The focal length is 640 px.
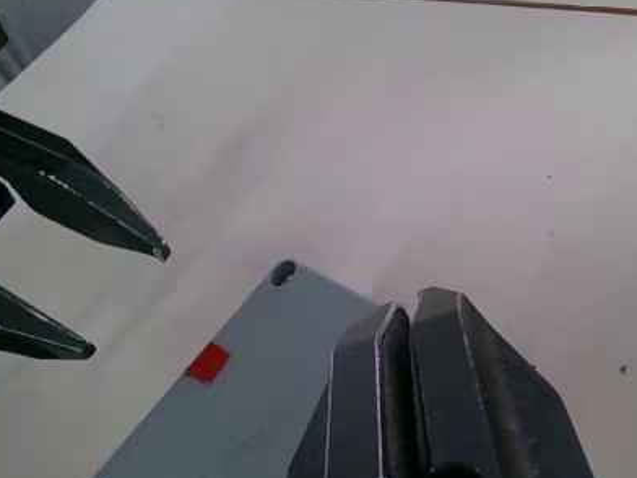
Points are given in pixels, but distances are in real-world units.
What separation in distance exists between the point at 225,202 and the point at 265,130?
4.2cm

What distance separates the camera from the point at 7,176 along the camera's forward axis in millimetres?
196

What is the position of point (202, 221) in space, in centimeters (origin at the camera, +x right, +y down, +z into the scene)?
(-4.7, -0.7, 26.7)

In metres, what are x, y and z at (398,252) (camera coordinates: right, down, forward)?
(0.025, 0.004, 0.195)

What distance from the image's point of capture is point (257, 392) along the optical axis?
4.89 inches

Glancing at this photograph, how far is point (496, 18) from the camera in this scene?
25.2 cm

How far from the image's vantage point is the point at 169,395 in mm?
133

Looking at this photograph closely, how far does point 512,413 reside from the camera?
0.208ft

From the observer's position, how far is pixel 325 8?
1.095ft

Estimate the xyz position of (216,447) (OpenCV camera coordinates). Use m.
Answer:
(-0.019, 0.039, 0.118)

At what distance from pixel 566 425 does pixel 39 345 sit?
5.07 inches

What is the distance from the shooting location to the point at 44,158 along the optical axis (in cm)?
18.3

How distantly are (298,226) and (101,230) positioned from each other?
0.071m

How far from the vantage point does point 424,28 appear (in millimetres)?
272

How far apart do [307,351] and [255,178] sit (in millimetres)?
150

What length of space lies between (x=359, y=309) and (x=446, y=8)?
18.7cm

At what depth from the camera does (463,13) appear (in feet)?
0.865
